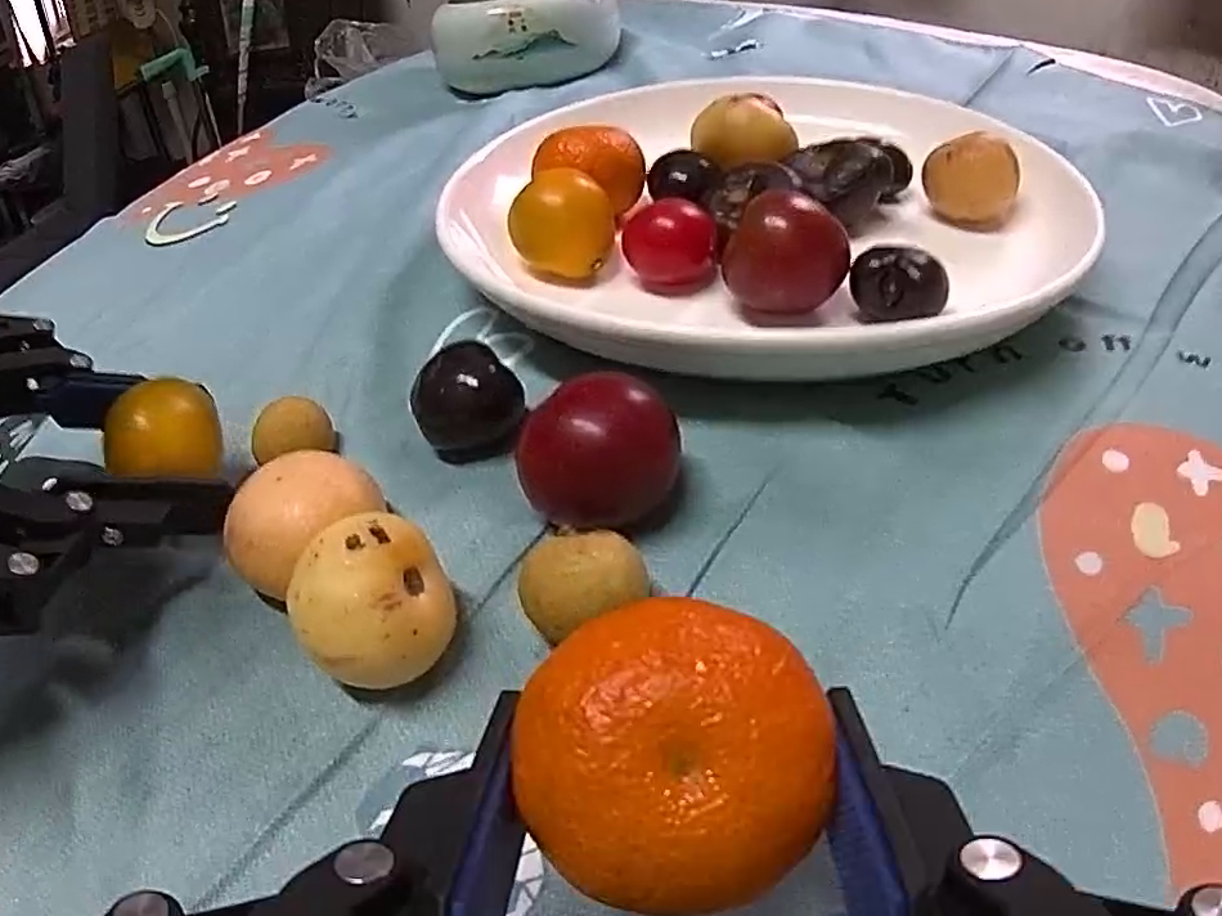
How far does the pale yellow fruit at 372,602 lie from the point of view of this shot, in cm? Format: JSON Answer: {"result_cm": 15.4}
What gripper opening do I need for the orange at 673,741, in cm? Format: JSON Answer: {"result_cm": 4.2}
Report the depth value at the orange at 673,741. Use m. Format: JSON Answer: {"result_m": 0.094}
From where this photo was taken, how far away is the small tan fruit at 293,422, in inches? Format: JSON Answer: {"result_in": 8.5}
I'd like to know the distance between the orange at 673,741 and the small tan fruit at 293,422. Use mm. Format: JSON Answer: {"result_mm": 177}
